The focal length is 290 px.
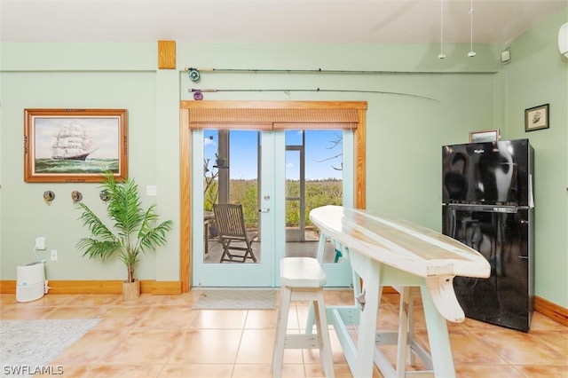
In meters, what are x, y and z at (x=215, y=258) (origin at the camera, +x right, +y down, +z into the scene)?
(-0.79, 0.80, 3.32)

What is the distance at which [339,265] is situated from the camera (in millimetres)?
3291

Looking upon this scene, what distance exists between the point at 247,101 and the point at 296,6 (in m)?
1.06

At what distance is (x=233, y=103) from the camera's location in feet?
10.5

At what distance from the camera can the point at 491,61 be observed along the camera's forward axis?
10.4 ft

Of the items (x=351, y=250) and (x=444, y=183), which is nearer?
(x=351, y=250)

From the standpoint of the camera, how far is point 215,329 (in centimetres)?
238

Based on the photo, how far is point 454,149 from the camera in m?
2.66

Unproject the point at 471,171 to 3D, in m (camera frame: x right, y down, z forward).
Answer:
(1.66, -0.15, 2.54)

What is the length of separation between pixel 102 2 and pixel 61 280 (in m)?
2.85

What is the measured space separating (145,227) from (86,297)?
958mm

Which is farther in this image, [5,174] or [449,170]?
[5,174]

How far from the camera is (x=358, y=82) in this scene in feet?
10.6

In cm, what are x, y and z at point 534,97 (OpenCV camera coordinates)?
(241, -88, 277)

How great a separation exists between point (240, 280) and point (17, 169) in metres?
2.77

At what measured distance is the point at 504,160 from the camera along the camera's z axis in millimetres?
2377

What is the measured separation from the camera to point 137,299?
3.00 m

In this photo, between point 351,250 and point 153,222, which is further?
point 153,222

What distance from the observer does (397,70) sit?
3.20m

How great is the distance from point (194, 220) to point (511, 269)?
10.0 ft

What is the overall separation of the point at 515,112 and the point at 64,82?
4878mm

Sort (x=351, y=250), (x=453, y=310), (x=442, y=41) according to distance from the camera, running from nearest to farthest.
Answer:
1. (x=453, y=310)
2. (x=351, y=250)
3. (x=442, y=41)

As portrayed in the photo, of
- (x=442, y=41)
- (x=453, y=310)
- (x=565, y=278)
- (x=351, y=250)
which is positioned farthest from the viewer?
(x=442, y=41)
